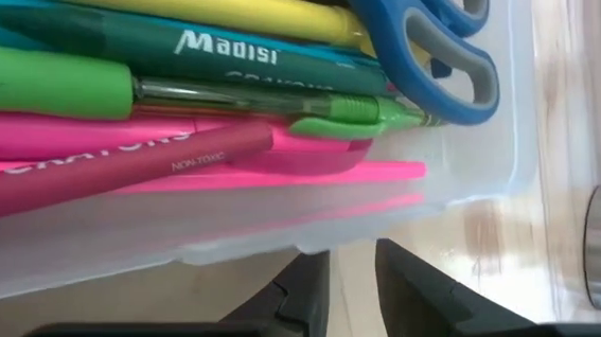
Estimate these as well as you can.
[request] Could you estimate how far the dark green marker is from the fingertips of the gripper? Tell me briefly.
[reply] Close to 7.5 centimetres.
